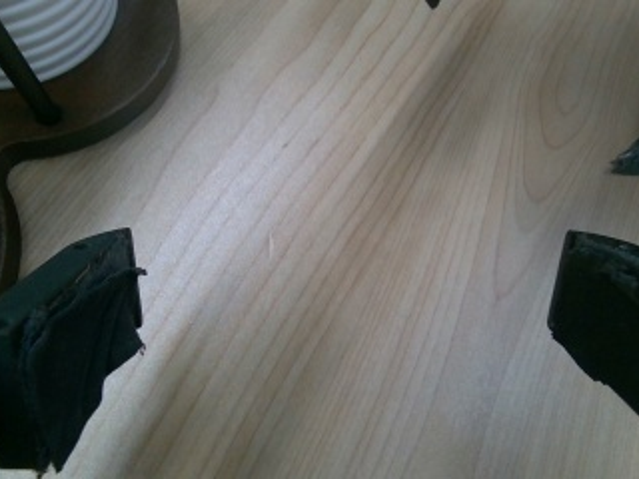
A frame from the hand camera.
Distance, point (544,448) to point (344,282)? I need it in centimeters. 8.4 centimeters
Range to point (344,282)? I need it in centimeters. 14.8 centimeters
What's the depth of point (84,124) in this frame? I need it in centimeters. 13.8 centimeters
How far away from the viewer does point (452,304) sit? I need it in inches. 6.1 inches
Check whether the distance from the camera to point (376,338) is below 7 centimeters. no
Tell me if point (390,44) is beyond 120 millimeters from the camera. yes
